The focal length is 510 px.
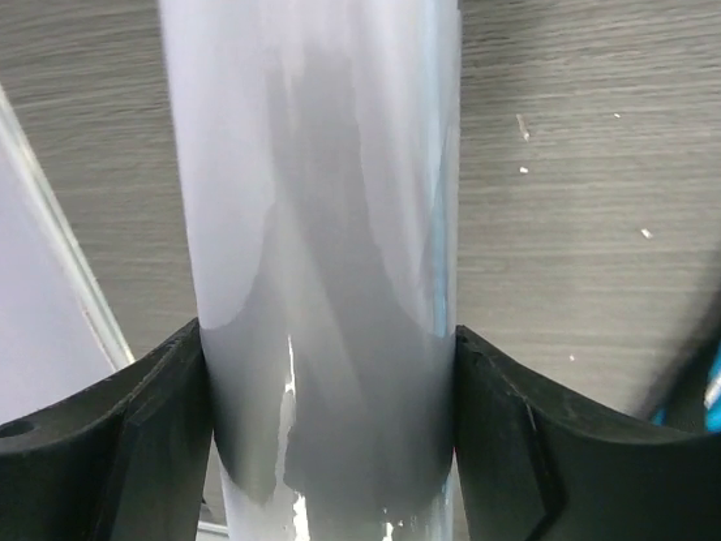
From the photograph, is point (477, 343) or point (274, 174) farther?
point (477, 343)

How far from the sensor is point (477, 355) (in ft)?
0.371

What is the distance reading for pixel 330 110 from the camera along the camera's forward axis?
0.089m

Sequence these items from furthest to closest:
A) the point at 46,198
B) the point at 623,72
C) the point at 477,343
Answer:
the point at 46,198 > the point at 623,72 > the point at 477,343

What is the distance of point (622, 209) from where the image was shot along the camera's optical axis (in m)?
0.205

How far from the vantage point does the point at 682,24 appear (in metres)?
0.167

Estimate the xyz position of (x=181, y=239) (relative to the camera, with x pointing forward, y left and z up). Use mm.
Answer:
(269, 95, 17)

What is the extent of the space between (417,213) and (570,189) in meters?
0.130

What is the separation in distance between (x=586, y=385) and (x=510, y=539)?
0.621ft

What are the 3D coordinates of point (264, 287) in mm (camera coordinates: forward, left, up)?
(101, 19, -3)

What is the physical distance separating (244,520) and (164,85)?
0.599ft

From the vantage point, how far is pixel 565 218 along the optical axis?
0.699 ft

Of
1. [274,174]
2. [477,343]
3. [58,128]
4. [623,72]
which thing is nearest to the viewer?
[274,174]

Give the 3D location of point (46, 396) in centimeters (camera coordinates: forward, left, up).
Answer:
(36.1, 22.8, -9.2)

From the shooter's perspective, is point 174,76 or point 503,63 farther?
point 503,63

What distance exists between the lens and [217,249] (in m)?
0.103

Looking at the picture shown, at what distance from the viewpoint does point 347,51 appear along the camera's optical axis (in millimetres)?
87

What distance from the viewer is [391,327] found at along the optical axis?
104mm

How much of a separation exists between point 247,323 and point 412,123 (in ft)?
0.169

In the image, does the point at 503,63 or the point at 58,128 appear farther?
the point at 58,128

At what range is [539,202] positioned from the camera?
0.212m

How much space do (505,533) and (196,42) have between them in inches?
4.15

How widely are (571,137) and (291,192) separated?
0.141 meters
